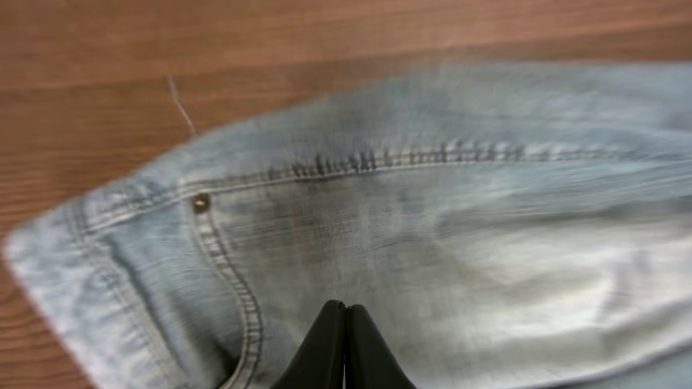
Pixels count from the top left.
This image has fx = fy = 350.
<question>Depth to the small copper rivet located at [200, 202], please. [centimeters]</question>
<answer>17.3cm</answer>
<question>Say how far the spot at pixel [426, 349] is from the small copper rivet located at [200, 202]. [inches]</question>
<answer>5.4in</answer>
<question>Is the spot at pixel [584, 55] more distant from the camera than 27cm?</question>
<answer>No</answer>
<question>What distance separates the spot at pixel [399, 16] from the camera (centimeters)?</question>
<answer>16.9cm</answer>
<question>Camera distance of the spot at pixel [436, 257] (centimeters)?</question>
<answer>18.0cm</answer>
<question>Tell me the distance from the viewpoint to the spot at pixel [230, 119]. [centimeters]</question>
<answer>17.9cm</answer>
